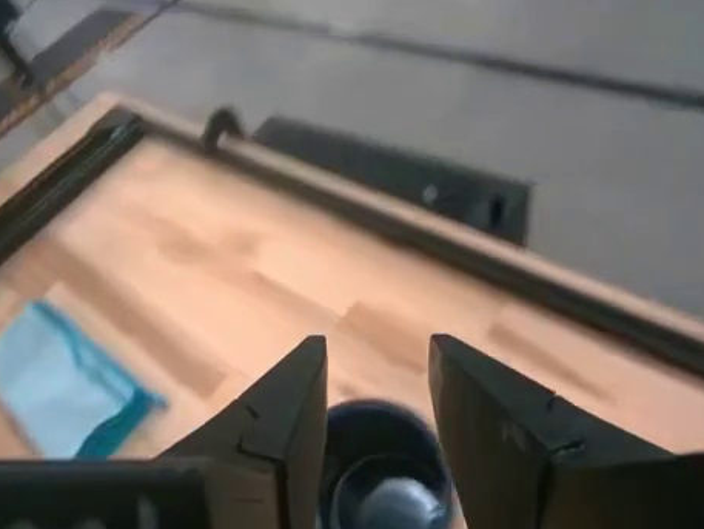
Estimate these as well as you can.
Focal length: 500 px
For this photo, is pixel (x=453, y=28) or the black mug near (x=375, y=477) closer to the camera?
The black mug near (x=375, y=477)
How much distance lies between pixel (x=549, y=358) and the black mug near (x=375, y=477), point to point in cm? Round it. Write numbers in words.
Seventeen centimetres
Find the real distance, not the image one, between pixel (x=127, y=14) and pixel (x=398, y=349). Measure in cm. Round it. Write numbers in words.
Three hundred fifty-two centimetres
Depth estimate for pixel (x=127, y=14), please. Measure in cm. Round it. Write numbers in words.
Three hundred fourteen centimetres
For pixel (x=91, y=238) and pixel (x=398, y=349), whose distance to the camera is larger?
Pixel (x=91, y=238)
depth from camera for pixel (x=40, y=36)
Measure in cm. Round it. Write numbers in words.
Three hundred twenty-five centimetres
